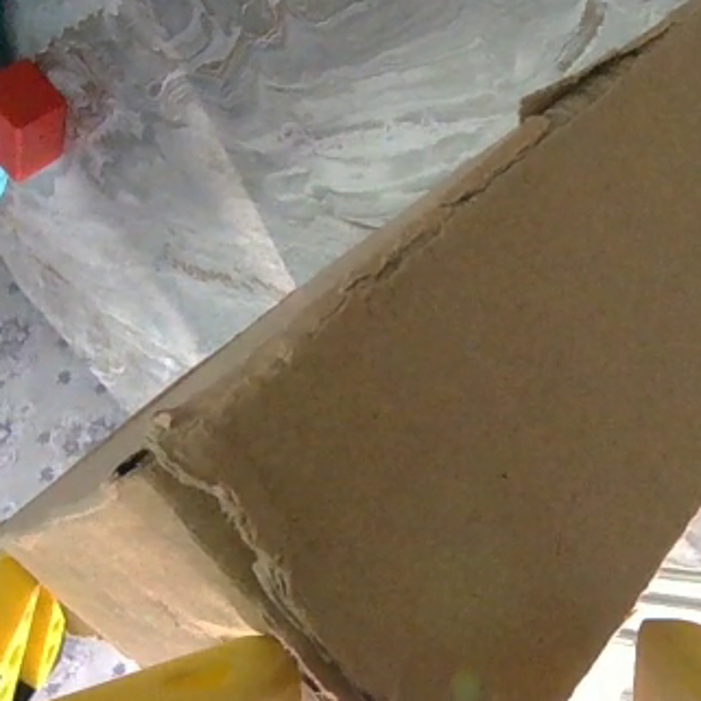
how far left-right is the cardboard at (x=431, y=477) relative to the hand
left 0.4 centimeters
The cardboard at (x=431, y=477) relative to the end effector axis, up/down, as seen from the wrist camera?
up 2.3 centimeters
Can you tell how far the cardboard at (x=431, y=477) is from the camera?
~8.5 centimeters
